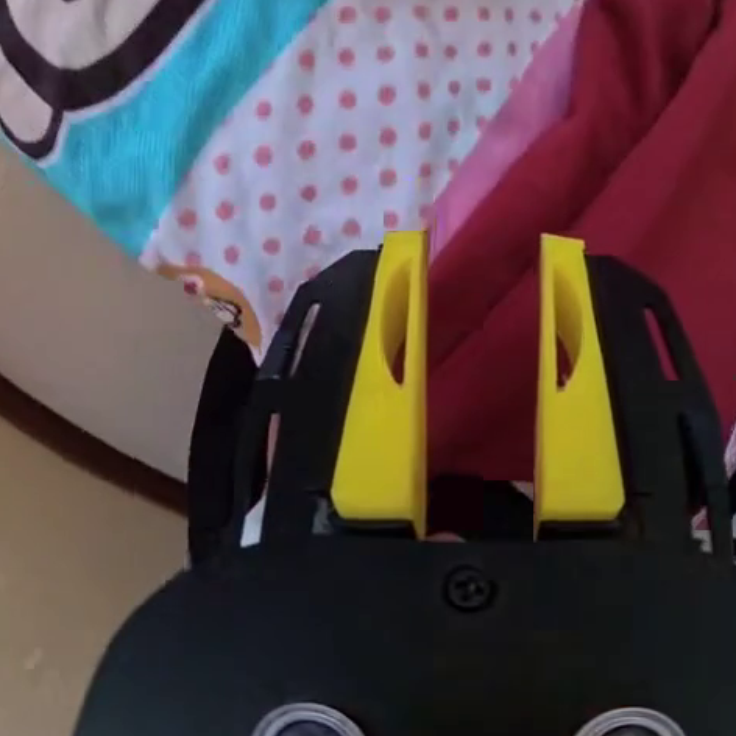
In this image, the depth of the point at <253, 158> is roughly 194 mm.
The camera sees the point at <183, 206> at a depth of 202 mm.
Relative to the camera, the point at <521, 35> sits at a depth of 195 mm.
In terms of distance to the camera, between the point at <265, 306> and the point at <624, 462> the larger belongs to the point at <265, 306>.
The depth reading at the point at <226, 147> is 189 mm.
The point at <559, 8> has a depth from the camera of 191 mm.
